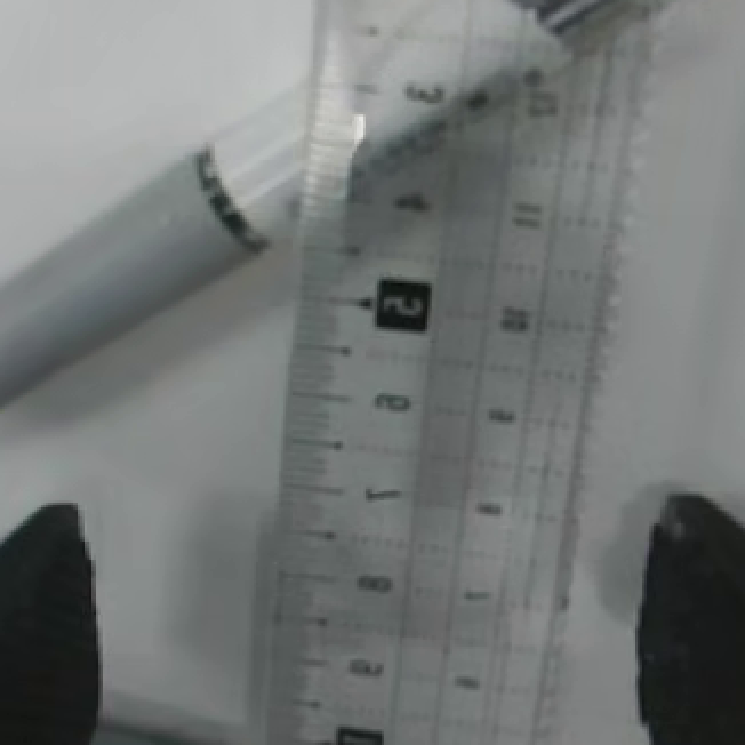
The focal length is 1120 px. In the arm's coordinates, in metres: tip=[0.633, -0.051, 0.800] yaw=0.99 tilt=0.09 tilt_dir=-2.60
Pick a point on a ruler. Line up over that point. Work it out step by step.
Ruler: at (442, 364)
Where the gripper would land: (363, 531)
Error right in the image ≈ 0.008 m
Error up in the image ≈ 0.022 m
Image right, in the arm's axes = (cos(yaw), sin(yaw)) = (cos(0.99), sin(0.99)) = (0.549, 0.836)
Image up, in the arm's axes = (-sin(yaw), cos(yaw)) = (-0.836, 0.549)
Move = error right × image right + error up × image up = 0.008 × (0.549, 0.836) + 0.022 × (-0.836, 0.549) = (-0.014, 0.019) m
Target = tip + move = (0.633, -0.051) + (-0.014, 0.019) = (0.619, -0.032) m
Distance to move = √((-0.014)² + 0.019²) = 0.024 m
Lined up already (within 0.02 m)? 0.024 ≥ 0.02, so no
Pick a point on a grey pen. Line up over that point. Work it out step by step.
Grey pen: at (94, 284)
Where the gripper would land: (363, 531)
Error right in the image ≈ -0.027 m
Error up in the image ≈ 0.028 m
Image right, in the arm's axes = (cos(yaw), sin(yaw)) = (cos(0.99), sin(0.99)) = (0.549, 0.836)
Image up, in the arm's axes = (-sin(yaw), cos(yaw)) = (-0.836, 0.549)
Move = error right × image right + error up × image up = -0.027 × (0.549, 0.836) + 0.028 × (-0.836, 0.549) = (-0.038, -0.007) m
Target = tip + move = (0.633, -0.051) + (-0.038, -0.007) = (0.595, -0.058) m
Distance to move = √((-0.038)² + (-0.007)²) = 0.039 m
Lined up already (within 0.02 m)? 0.039 ≥ 0.02, so no
